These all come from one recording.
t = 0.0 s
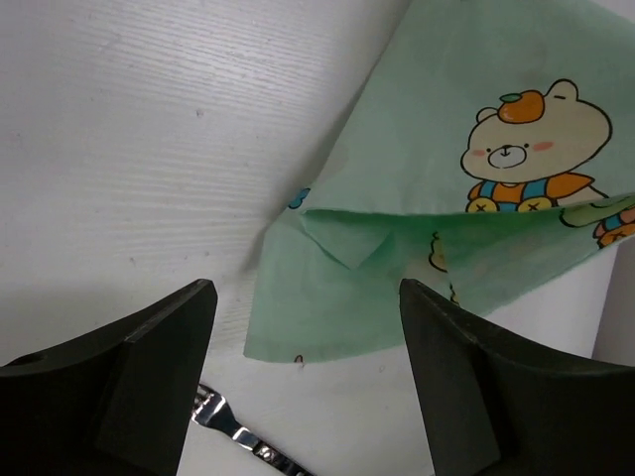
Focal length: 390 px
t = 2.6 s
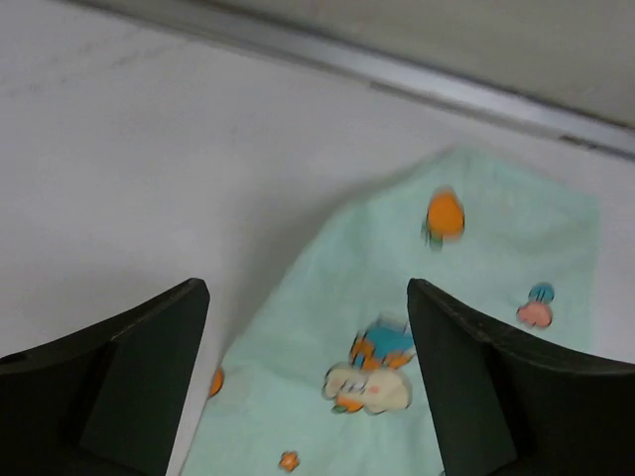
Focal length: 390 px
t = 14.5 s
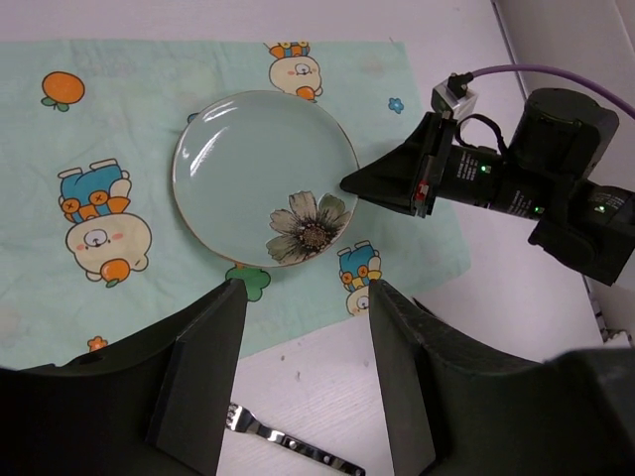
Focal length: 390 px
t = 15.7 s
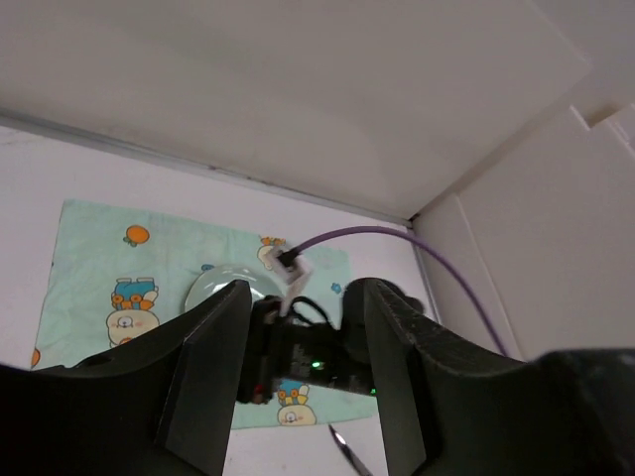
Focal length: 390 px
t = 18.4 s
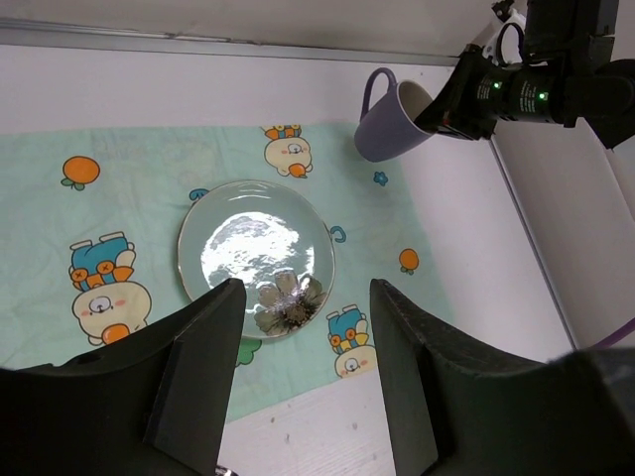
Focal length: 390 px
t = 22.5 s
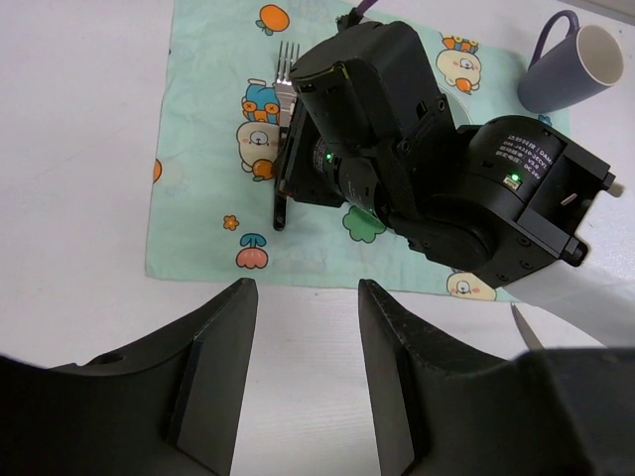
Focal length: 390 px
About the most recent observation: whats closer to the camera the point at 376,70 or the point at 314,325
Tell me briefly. Going with the point at 376,70.
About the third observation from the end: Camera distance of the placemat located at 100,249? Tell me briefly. 59.5 centimeters.
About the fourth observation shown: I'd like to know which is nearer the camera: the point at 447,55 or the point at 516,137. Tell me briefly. The point at 447,55 is nearer the lens.
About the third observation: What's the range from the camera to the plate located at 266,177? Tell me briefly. Approximately 44.9 centimeters.
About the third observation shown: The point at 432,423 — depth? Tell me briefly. Roughly 6.8 centimeters from the viewpoint.
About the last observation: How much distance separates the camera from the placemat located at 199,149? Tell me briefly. The placemat located at 199,149 sits about 40.5 centimeters away.
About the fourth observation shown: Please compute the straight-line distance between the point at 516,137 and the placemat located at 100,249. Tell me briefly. My estimate is 90.9 centimeters.
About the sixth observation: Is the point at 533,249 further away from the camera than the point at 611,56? no
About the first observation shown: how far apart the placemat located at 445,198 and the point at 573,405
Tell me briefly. Roughly 21.9 centimeters in a straight line.
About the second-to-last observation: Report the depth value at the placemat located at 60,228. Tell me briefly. Estimated at 40.2 centimeters.
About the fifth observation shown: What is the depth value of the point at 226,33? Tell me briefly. 56.2 centimeters or so.
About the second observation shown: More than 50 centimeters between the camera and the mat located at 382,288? no
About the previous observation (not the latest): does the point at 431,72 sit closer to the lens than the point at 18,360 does no
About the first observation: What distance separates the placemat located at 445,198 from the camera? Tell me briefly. Approximately 25.7 centimeters.
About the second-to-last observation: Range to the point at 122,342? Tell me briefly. Roughly 8.6 centimeters from the viewpoint.
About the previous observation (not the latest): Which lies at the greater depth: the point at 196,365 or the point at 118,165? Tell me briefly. the point at 118,165
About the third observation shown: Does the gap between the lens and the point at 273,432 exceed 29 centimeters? yes
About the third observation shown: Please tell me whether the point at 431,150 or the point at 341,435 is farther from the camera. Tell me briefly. The point at 341,435 is further.
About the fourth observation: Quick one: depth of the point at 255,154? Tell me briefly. Estimated at 80.7 centimeters.
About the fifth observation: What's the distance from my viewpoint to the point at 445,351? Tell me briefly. 7.7 centimeters from the camera.
